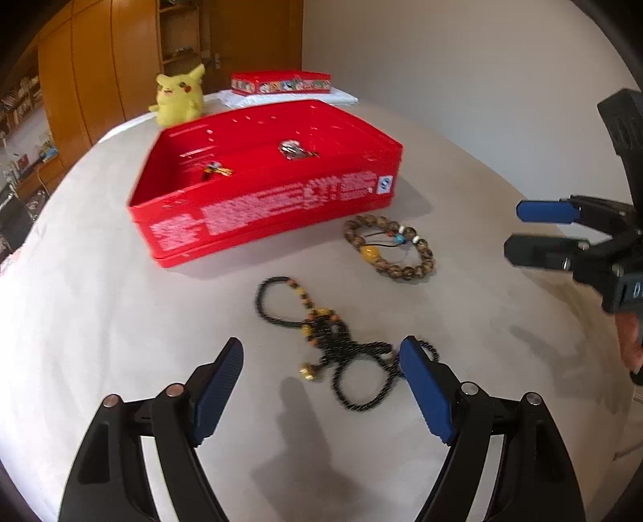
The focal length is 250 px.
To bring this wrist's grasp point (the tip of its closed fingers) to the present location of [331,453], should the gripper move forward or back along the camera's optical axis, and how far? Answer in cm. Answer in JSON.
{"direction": "back", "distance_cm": 2.0}

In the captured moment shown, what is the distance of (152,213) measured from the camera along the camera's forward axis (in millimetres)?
144

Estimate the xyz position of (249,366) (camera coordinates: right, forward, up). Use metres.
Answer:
(-0.044, 0.141, -0.058)

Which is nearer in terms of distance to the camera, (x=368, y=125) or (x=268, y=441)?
(x=268, y=441)

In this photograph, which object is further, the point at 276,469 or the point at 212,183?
the point at 212,183

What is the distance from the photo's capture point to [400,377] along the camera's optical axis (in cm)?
14.0

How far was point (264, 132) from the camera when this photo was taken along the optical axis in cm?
33.2

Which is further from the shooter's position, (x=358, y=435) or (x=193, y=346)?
(x=193, y=346)

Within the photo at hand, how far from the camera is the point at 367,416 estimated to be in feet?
0.408

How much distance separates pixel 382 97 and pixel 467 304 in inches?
60.43

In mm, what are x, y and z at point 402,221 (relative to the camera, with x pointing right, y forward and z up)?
(81, 233, 52)

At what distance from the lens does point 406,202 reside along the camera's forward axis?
0.255 meters

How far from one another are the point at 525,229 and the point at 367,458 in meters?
0.345

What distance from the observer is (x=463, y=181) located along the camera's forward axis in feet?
1.020

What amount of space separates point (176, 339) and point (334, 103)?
66.4 centimetres

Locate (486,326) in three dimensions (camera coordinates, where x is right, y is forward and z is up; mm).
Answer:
(134, 162, -43)

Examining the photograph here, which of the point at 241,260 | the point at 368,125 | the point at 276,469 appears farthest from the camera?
the point at 368,125

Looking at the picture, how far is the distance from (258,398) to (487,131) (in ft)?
3.814

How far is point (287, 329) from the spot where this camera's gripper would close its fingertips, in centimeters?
3.6

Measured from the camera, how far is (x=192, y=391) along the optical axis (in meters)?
0.070

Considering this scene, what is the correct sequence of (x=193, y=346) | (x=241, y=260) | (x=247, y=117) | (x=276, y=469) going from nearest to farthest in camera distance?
1. (x=276, y=469)
2. (x=193, y=346)
3. (x=241, y=260)
4. (x=247, y=117)

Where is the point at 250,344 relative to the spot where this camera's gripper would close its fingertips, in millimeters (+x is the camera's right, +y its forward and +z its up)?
(-46, 20, -12)

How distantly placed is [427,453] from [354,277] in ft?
0.451

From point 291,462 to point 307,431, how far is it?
21mm

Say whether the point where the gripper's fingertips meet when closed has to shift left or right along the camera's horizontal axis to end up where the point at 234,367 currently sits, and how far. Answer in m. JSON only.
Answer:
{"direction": "left", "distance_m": 0.038}

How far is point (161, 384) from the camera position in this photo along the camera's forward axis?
0.126m

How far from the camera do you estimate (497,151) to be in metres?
0.733
